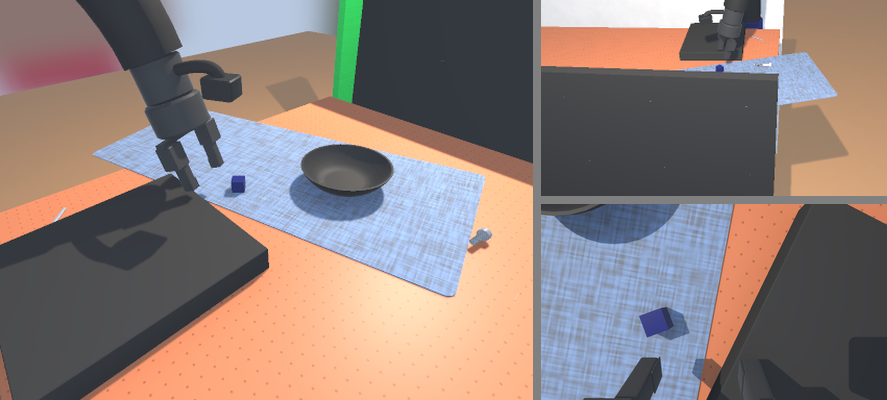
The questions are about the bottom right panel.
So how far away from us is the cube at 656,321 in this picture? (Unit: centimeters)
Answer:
14.1 centimeters.
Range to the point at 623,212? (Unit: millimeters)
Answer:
158 millimeters.
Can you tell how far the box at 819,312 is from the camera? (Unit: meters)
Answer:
0.132 meters.
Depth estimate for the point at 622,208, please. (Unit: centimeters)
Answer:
15.8 centimeters.
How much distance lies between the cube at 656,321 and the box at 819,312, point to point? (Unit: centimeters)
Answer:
13.2 centimeters.
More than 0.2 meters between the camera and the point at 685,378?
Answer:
No.
